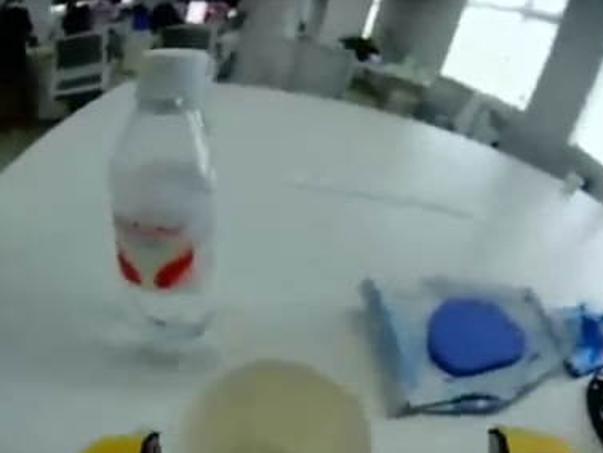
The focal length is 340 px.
Would you say point (543,101) sits under 400 centimeters away from the camera?
yes
Point (517,229) from point (275,413), distance? A rough figure will do. Answer in a sentence.
They're about 56 centimeters apart.
What is the true 3D distance from point (317,149) to point (461,20)? A rough figure will do. Answer in a sentence.
My estimate is 441 centimeters.
Now determine: point (461,20) or point (571,116), which is farther from the camera? Tell me briefly.
Looks like point (461,20).
